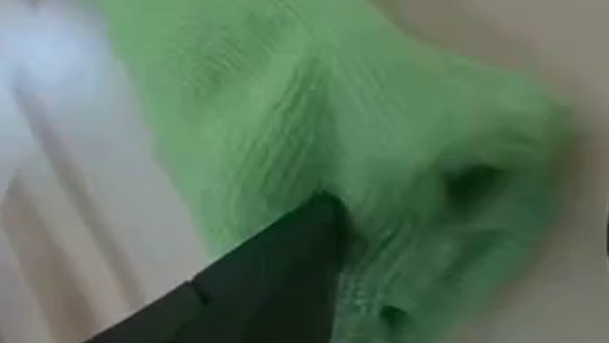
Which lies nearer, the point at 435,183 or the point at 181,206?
the point at 435,183

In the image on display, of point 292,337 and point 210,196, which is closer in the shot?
point 292,337

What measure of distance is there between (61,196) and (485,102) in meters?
0.19

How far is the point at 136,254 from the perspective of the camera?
0.22 metres

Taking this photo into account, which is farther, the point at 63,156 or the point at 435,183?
the point at 63,156

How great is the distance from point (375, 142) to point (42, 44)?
207mm

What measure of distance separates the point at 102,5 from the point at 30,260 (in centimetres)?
15.0

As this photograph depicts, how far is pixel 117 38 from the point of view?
14.9 cm

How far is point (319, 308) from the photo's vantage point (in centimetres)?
9.2

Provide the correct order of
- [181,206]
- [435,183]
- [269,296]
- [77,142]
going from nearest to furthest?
[269,296] → [435,183] → [181,206] → [77,142]

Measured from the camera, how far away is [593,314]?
112 mm

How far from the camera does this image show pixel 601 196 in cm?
11.0

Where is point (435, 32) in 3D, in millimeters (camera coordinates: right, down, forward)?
(27, -29, 136)

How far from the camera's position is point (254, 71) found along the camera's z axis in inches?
4.74

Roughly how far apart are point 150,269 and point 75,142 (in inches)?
2.51

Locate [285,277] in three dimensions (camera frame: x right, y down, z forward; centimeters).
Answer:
(-0.2, 1.1, 7.7)

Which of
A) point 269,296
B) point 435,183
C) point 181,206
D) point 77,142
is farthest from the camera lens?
point 77,142

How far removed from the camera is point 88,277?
0.24m

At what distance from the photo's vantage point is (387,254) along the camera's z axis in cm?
10.8

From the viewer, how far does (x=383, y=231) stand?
0.11m

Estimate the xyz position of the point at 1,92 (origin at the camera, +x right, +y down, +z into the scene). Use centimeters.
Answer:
(-12.5, -3.4, 30.1)
